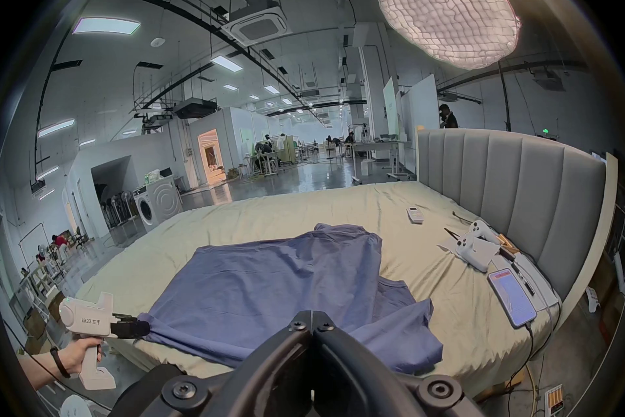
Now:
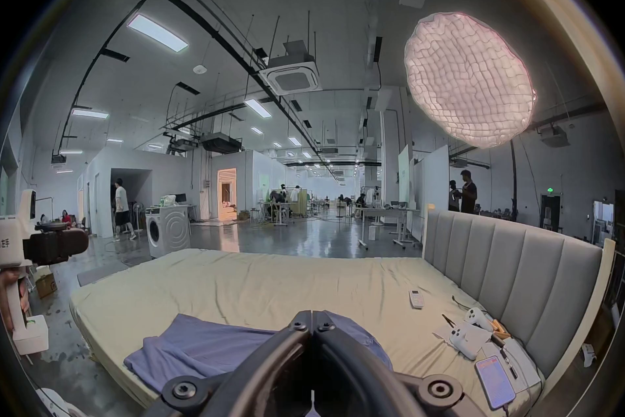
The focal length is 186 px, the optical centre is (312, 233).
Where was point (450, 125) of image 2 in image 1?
[431, 47]
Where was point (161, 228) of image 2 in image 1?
[151, 205]
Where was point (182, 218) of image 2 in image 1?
[170, 189]
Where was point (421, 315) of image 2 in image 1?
[422, 229]
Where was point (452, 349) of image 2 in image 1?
[460, 261]
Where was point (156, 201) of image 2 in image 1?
[141, 182]
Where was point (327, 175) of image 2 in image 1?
[311, 119]
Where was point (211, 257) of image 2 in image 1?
[202, 213]
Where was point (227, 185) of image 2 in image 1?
[210, 149]
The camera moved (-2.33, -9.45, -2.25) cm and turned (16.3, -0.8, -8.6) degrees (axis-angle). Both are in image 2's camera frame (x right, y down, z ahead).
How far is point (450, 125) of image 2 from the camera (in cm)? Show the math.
In image 1: (431, 47)
Lens distortion: too large to triangulate
Depth by eye ≈ 86.8 cm
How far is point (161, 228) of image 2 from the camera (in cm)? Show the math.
In image 1: (151, 205)
Lens distortion: too large to triangulate
Depth by eye ≈ 218.0 cm
